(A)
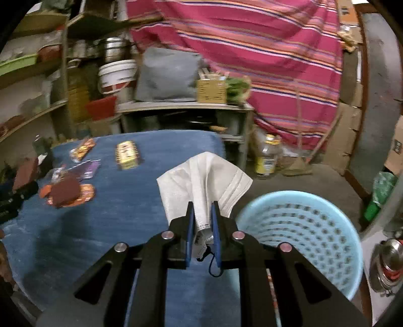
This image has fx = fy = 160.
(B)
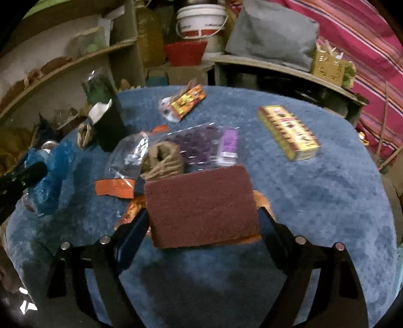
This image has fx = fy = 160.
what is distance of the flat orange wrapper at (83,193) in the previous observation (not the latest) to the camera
Roughly 25.5 cm.
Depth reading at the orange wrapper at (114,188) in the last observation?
Roughly 14.6 cm.
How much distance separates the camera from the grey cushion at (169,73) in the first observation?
Roughly 75.8 cm.
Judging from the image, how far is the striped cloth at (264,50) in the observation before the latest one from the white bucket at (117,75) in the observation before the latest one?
Roughly 109.0 cm.
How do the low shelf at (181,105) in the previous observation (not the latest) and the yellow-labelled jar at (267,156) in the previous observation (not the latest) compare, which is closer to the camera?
The low shelf.
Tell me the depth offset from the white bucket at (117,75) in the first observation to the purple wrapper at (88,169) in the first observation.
Roughly -49.4 cm.
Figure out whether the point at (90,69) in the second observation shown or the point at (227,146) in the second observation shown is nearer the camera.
The point at (227,146) in the second observation shown.
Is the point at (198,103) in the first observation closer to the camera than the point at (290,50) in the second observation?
No.
